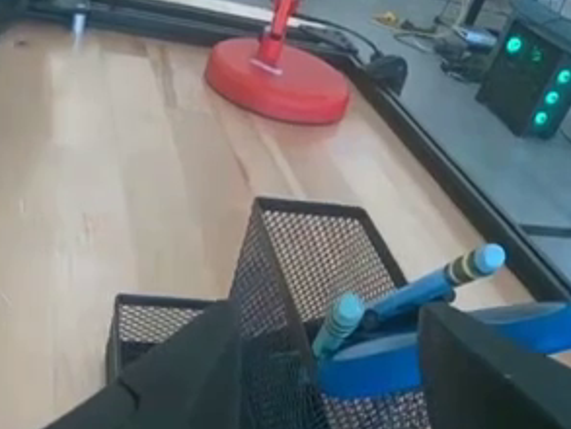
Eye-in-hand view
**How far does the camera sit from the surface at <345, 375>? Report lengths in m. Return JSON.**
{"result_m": 0.166}

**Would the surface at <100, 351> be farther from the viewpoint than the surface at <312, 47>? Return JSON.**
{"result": false}

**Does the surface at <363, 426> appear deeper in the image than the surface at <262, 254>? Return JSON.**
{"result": false}

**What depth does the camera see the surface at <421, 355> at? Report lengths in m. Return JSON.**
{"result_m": 0.106}

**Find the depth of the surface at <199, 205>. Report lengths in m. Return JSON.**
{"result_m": 0.442}

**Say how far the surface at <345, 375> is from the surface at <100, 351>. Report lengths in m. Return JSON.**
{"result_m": 0.180}

